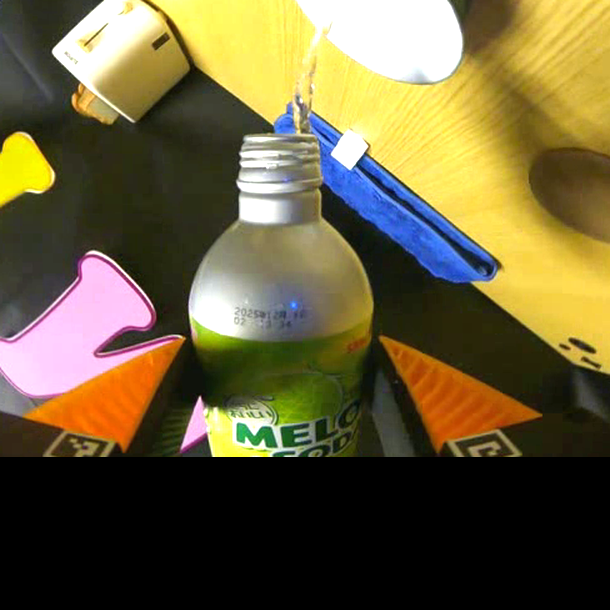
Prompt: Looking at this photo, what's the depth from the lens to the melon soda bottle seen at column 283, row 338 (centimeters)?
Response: 10.4 centimeters

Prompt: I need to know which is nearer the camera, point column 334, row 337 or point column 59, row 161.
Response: Point column 334, row 337

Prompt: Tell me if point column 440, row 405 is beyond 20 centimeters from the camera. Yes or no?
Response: No

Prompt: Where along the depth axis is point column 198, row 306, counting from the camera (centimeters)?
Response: 11.4 centimeters

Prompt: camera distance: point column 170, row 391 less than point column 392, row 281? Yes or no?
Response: Yes

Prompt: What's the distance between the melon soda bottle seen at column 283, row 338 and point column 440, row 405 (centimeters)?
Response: 4.9 centimeters

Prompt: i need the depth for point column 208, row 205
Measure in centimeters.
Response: 47.3 centimeters

